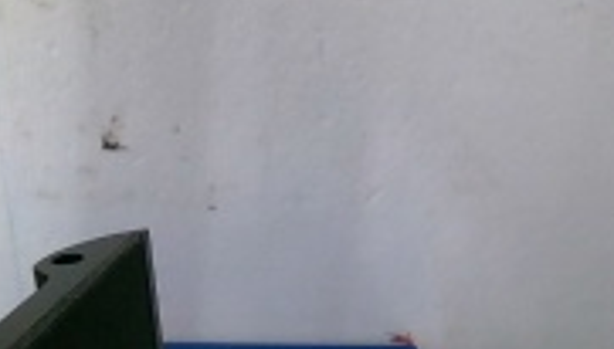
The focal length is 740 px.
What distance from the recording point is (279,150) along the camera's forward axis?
281mm

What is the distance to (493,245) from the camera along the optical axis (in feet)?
0.924

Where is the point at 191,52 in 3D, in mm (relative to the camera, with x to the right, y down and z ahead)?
(-40, -43, 276)

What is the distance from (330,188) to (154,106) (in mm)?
70

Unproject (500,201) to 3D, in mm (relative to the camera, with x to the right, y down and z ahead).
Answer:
(75, 10, 278)

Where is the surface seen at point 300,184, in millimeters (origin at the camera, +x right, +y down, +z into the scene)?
(-2, 4, 283)

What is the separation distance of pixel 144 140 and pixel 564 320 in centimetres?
17.8

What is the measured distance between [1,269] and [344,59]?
0.156 m

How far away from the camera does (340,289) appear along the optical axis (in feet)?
0.954

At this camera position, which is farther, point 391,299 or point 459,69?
point 391,299

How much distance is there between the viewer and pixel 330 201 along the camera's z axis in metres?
0.283

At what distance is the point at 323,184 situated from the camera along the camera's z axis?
11.12 inches

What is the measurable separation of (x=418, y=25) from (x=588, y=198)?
0.303 feet

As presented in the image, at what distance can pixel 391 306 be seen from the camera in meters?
0.291

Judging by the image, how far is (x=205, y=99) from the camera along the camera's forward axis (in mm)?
279

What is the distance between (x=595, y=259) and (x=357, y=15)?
0.131m

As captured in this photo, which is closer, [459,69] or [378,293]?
[459,69]

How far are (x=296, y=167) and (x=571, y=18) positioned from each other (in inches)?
4.49

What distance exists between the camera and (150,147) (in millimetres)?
285

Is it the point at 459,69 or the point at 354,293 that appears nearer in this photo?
the point at 459,69

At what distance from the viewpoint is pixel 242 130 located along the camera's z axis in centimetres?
28.1
